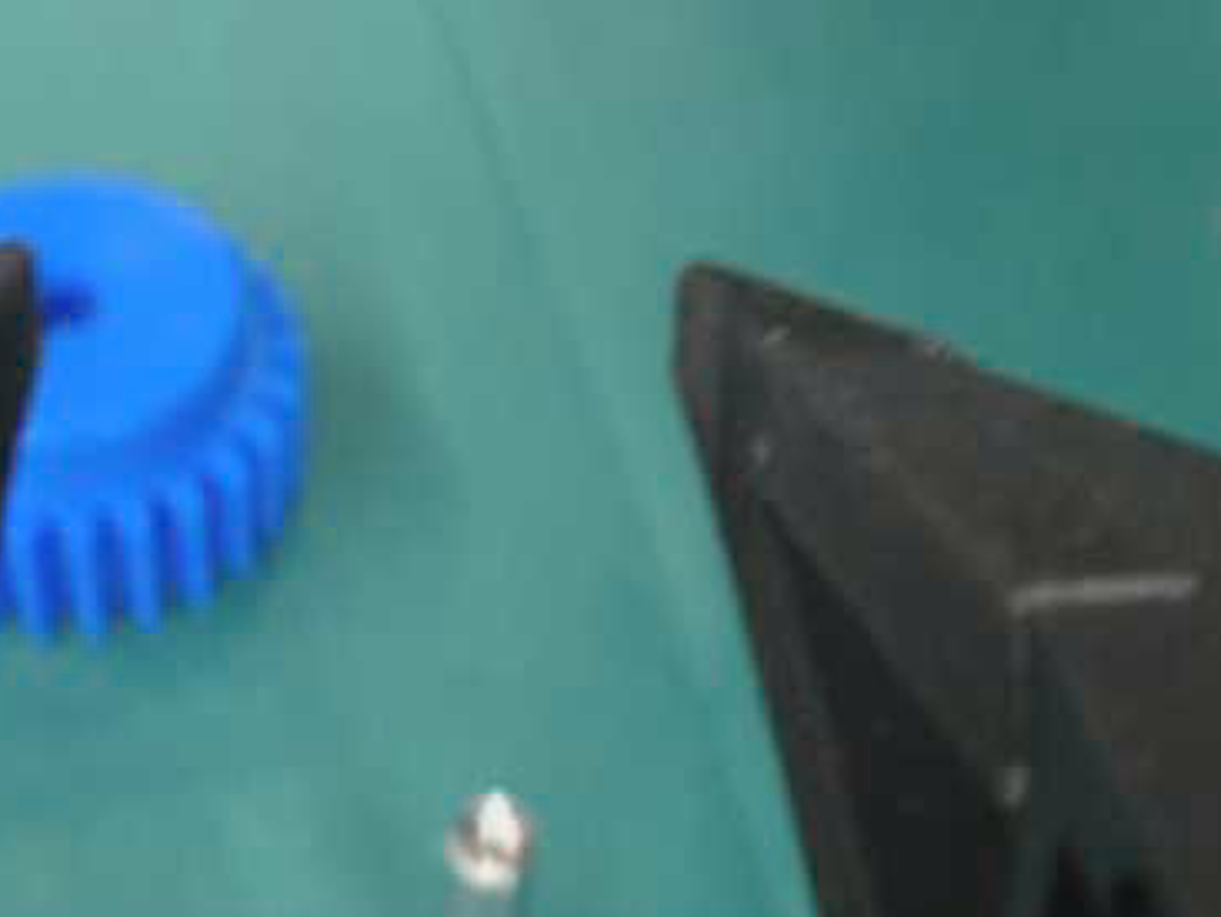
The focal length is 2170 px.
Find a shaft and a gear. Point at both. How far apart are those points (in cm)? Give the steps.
Shaft: at (488, 838), depth ≈ 29.2 cm
Gear: at (128, 395), depth ≈ 34.9 cm
Gap in the image plane ≈ 7.8 cm
Depth gap = 34.9 − 29.2 = 5.7 cm
Straight-line distance = √(gap in the image plane² + depth gap²) = √(7.8² + 5.7²) = 9.7 cm
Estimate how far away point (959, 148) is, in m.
0.455
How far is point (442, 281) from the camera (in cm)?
42.6
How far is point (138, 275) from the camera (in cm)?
36.8
